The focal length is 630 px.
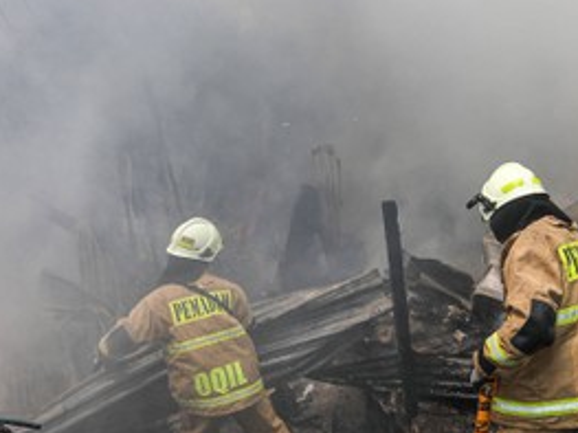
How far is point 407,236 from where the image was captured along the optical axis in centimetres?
1020

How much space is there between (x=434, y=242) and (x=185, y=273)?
582 cm

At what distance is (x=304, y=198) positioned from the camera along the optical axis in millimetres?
9137

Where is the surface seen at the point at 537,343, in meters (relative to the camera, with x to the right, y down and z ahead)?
(1.14, 0.58, 2.73)

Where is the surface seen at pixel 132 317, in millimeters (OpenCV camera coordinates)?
(-1149, 776, 4774)

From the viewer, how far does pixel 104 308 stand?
7960 millimetres

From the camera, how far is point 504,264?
3078 mm

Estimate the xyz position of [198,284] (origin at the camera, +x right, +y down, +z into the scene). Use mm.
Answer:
(-687, 554, 4989)

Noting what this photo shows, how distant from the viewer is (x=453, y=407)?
4756mm

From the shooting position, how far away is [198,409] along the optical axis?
187 inches

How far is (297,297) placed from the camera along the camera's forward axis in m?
6.23

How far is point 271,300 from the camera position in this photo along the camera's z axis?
6.61m

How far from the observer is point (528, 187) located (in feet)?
10.8

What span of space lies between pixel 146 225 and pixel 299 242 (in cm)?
212
